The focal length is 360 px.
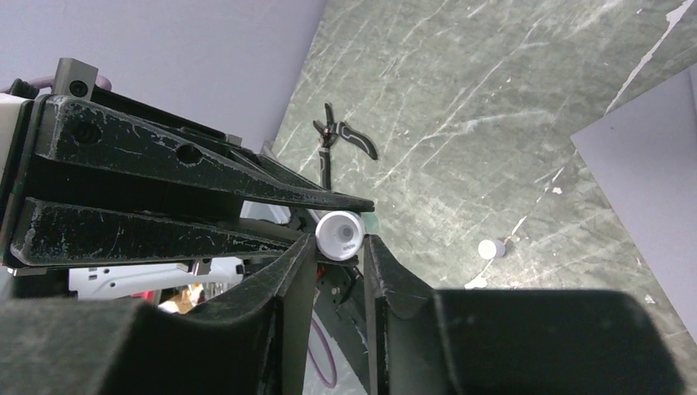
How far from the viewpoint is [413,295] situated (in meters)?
0.081

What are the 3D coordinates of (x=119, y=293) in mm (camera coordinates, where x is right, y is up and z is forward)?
(-286, -118, 429)

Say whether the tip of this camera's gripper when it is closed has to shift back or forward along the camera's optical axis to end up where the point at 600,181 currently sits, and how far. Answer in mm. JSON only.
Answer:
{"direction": "forward", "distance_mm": 163}

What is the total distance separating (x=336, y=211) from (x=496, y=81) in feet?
1.019

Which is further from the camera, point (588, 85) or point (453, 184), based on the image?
point (453, 184)

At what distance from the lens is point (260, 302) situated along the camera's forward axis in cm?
7.6

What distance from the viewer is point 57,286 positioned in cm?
40.8

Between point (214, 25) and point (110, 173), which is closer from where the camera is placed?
point (110, 173)

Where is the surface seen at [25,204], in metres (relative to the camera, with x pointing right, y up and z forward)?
(-0.109, -0.003, 0.116)

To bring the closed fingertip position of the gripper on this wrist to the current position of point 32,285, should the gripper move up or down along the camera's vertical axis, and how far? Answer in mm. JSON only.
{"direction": "down", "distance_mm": 81}

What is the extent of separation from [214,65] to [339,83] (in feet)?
0.744

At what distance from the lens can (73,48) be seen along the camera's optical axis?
20.22 inches

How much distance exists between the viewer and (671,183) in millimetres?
276

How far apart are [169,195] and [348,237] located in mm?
75

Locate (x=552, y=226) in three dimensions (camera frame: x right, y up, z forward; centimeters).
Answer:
(19.0, -3.0, 34.0)

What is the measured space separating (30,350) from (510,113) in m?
0.409

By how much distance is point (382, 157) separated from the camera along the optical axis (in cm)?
51.5

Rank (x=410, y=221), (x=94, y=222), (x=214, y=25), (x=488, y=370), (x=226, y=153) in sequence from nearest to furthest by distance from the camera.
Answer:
(x=488, y=370)
(x=94, y=222)
(x=226, y=153)
(x=410, y=221)
(x=214, y=25)

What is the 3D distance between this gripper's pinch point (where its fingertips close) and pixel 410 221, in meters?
0.331

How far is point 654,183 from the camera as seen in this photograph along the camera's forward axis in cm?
28.3

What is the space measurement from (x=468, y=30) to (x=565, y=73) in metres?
0.131

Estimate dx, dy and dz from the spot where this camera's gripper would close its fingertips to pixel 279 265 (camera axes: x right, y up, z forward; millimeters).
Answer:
(-16, -2, -45)

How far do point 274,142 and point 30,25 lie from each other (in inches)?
15.86

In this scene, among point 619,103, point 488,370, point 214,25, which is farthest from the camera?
point 214,25

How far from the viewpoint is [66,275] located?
414 mm

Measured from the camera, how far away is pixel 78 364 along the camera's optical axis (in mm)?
30
